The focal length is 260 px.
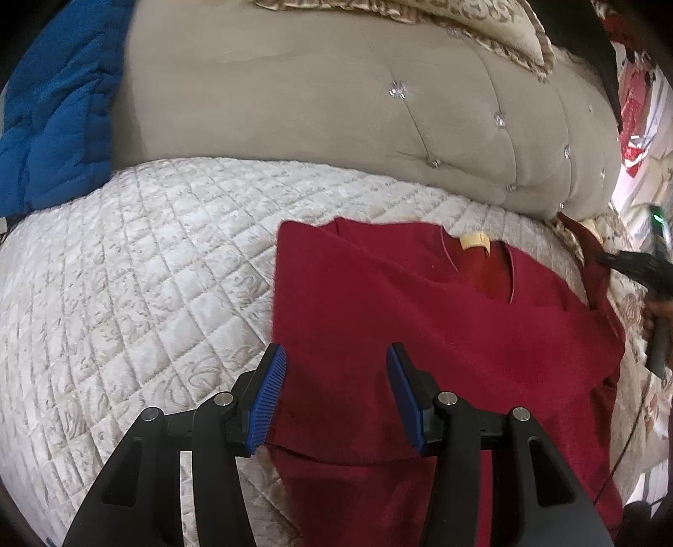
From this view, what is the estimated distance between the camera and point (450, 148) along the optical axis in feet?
1.00

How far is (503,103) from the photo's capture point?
24.4 cm

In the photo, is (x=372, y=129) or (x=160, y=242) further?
(x=372, y=129)

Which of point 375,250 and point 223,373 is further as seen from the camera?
point 375,250

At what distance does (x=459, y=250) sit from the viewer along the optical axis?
0.784ft

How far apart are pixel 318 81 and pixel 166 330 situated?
0.33 m

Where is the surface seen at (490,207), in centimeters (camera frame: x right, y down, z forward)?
(25.9, -12.6, 36.9)

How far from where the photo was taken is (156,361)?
0.465 ft

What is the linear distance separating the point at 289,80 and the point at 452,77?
21.8cm

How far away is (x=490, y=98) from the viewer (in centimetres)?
24.3

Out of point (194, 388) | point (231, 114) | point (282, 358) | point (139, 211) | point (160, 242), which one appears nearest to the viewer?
point (282, 358)

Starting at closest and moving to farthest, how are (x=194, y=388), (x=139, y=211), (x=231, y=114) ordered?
(x=194, y=388) → (x=139, y=211) → (x=231, y=114)

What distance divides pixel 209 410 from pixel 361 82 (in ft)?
1.18

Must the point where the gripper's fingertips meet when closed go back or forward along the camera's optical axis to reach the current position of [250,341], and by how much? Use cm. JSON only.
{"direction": "forward", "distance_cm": 3.6}

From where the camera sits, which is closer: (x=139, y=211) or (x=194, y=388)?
(x=194, y=388)

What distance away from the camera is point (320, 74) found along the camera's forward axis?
9.99 inches

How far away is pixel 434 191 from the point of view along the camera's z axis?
0.34 m

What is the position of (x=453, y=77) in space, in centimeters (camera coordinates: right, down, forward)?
(15.5, -27.2, 23.6)

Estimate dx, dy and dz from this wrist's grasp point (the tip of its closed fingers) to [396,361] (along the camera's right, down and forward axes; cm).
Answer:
(2.6, -0.1, -2.5)

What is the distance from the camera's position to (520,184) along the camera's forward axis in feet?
1.10

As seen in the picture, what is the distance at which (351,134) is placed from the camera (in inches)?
12.17

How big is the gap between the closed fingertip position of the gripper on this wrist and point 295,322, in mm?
40

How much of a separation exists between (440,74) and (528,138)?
0.557ft

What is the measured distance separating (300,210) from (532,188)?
0.40 meters

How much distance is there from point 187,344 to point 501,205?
0.49m

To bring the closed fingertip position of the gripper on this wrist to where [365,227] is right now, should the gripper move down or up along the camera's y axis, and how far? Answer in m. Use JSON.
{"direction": "up", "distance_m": 0.083}

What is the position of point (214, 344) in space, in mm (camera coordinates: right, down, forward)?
(-84, 43, 160)
